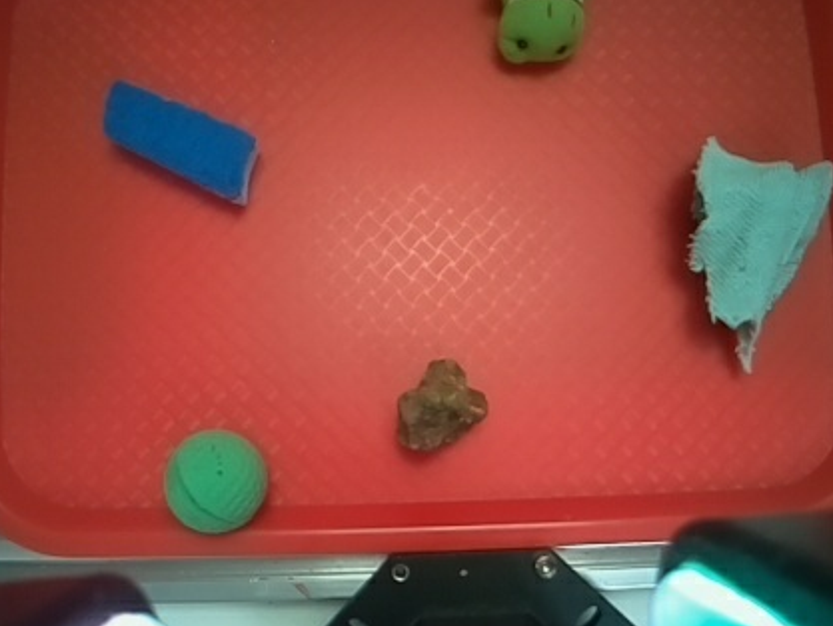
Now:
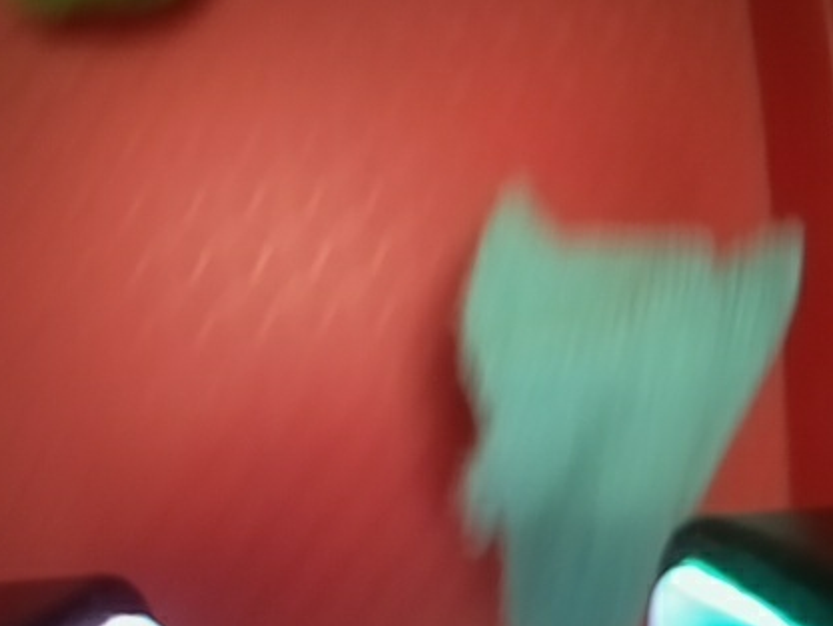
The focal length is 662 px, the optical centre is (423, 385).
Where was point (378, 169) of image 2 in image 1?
[643, 133]
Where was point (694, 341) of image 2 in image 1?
[785, 189]
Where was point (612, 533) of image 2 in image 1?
[753, 265]
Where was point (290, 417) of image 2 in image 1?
[603, 236]
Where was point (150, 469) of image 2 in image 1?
[542, 254]
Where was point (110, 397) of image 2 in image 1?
[527, 222]
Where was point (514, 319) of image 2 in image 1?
[716, 175]
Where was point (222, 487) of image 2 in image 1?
[573, 264]
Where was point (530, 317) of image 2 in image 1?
[722, 174]
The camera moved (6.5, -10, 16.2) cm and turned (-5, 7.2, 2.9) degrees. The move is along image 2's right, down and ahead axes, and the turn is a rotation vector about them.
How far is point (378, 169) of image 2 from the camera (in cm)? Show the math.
In image 1: (643, 133)
Lens distortion: small
Without the rotation = (643, 133) rotated by (5, -7.2, -2.9) degrees = (546, 65)
Shift in x = 546 - 378 = 168 px
Pixels from centre = 546 - 423 = 123 px
Depth = (focal length * move right - pixels from centre * move ahead) / shift = (662 * 6.5 - 123 * 16.2) / 168 = (4303 - 1992.6) / 168 = 2310.4 / 168 = 13.8 cm
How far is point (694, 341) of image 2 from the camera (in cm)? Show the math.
In image 1: (785, 189)
Lens distortion: too large to triangulate
Estimated depth: about 10.3 cm
